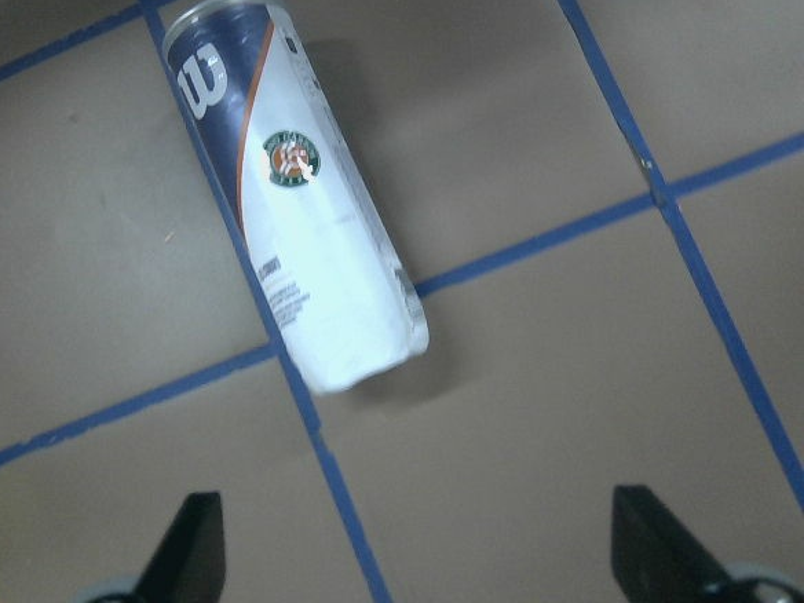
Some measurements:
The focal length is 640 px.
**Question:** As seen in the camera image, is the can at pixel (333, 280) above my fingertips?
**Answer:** Yes

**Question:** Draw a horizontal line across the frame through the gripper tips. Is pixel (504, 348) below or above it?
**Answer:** Above

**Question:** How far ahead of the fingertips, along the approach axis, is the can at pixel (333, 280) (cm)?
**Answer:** Approximately 15.4 centimeters

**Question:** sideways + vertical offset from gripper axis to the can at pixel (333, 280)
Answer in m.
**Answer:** Left by 0.029 meters, then up by 0.039 meters

